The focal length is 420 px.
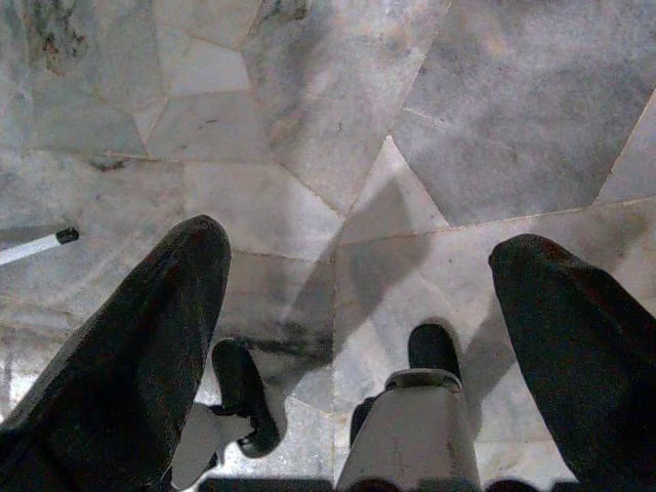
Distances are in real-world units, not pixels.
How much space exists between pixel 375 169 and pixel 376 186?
0.087 feet

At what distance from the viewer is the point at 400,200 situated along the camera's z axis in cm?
64.8

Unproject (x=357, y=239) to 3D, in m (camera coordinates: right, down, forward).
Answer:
(0.047, -0.003, 0.661)

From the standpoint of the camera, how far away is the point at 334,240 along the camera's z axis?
0.67 metres

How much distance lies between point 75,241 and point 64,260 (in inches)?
1.76

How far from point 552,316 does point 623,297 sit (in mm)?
12

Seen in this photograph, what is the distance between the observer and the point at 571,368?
0.07 m

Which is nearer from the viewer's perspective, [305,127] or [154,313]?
[154,313]

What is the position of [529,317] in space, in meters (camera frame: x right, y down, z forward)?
(0.042, 0.016, 0.086)

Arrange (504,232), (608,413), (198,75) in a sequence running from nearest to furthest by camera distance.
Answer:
(608,413) → (504,232) → (198,75)

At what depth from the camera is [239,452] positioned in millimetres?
683

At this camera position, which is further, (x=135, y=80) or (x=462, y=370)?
(x=135, y=80)

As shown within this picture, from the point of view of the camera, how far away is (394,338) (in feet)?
2.09

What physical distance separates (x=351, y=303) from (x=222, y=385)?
0.24 m

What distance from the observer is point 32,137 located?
847 mm

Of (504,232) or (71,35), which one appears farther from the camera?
(71,35)

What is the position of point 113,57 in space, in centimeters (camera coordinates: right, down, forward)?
(-41.9, -35.8, 80.7)

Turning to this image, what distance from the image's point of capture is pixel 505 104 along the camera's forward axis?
0.62 meters

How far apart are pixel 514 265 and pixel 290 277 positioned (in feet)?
1.97

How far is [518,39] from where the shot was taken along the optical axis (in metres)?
0.62

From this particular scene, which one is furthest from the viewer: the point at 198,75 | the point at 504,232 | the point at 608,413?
the point at 198,75

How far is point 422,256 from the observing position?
637 millimetres

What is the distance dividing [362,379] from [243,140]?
1.458ft
